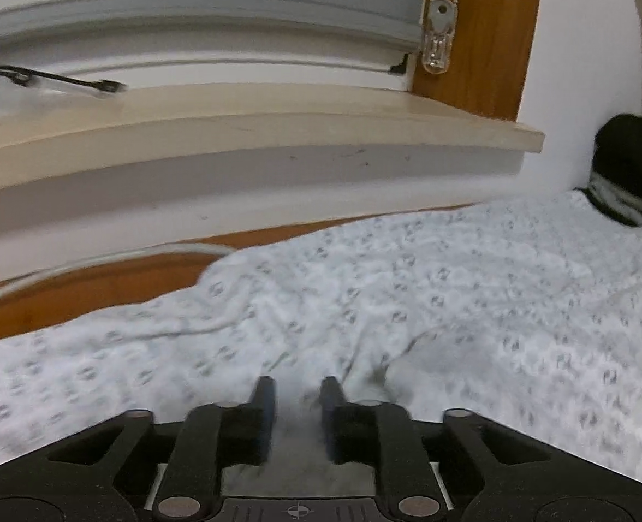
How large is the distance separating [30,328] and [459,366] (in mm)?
263

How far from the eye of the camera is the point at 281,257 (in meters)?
0.294

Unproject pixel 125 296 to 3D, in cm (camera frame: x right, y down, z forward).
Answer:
(-13.0, 2.2, 25.3)

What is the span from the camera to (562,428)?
0.612 feet

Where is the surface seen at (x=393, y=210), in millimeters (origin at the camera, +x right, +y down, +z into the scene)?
(75, -52, 418)

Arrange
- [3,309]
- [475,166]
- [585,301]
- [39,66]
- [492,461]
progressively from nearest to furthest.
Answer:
[492,461], [3,309], [39,66], [585,301], [475,166]

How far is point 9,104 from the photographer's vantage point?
0.220m

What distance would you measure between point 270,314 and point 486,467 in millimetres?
189

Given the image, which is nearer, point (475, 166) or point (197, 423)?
point (197, 423)

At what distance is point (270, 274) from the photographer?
0.273 m

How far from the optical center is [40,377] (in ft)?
0.553

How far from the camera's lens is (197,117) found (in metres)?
0.237

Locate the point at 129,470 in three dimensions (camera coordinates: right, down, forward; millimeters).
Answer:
(-38, 41, 67)

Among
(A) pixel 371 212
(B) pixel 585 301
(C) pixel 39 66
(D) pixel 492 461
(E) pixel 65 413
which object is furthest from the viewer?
(A) pixel 371 212

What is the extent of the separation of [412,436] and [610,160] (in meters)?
0.735

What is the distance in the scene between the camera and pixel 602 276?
375mm

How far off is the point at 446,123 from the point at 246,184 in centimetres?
18.7

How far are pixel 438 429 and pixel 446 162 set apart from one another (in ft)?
1.260

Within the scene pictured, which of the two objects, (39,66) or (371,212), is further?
(371,212)

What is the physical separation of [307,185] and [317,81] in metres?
0.133

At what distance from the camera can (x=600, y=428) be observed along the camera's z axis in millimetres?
188

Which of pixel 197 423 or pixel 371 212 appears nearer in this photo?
pixel 197 423

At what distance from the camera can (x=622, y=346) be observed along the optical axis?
0.262 m
